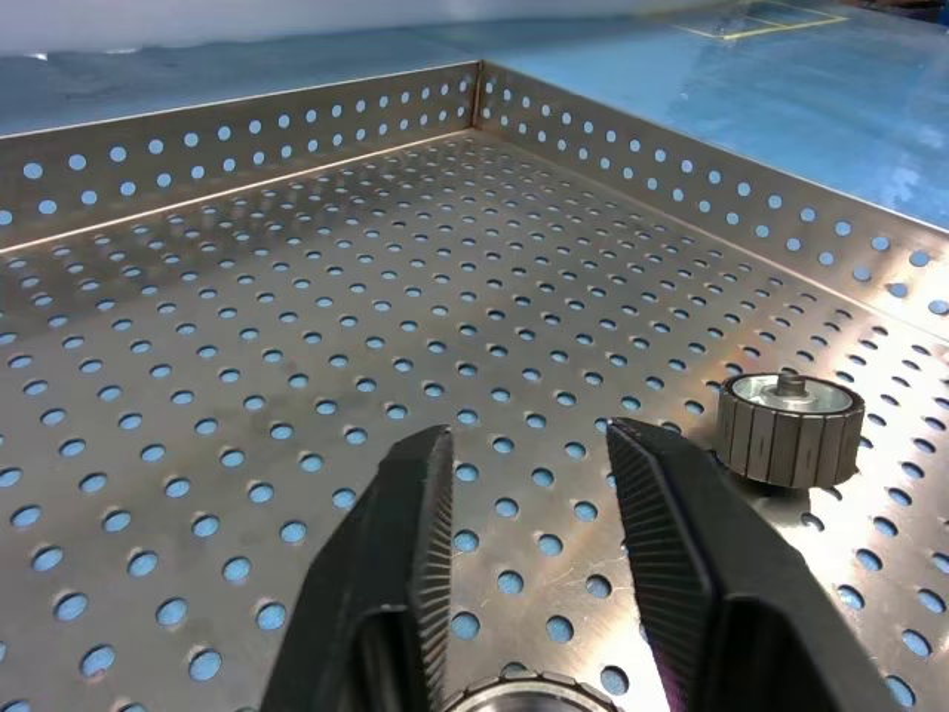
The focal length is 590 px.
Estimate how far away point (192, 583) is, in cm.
14.6
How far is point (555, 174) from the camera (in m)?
0.352
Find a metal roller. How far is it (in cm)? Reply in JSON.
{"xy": [789, 426], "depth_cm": 16.9}
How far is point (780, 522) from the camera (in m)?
0.174
